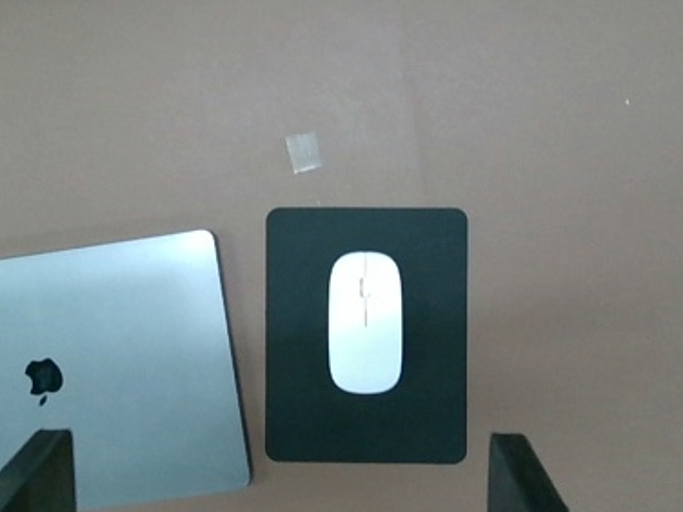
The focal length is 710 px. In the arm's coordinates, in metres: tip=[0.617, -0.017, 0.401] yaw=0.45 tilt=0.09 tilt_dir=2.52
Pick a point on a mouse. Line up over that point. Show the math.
Mouse: at (364, 276)
Going straight down, the gripper lands at: (338, 256)
Offset right in the image ≈ 0.020 m
Offset up in the image ≈ -0.016 m
Image right, in the arm's axes = (cos(yaw), sin(yaw)) = (cos(0.45), sin(0.45)) = (0.900, 0.435)
Image up, in the arm's axes = (-sin(yaw), cos(yaw)) = (-0.435, 0.900)
Move = offset right × image right + offset up × image up = 0.020 × (0.900, 0.435) + (-0.016) × (-0.435, 0.900) = (0.025, -0.006) m
Target = tip + move = (0.617, -0.017) + (0.025, -0.006) = (0.642, -0.023) m
Length of the move = √(0.025² + (-0.006)²) = 0.026 m
Lined up before the move (within 0.02 m)? 0.026 ≥ 0.02, so no
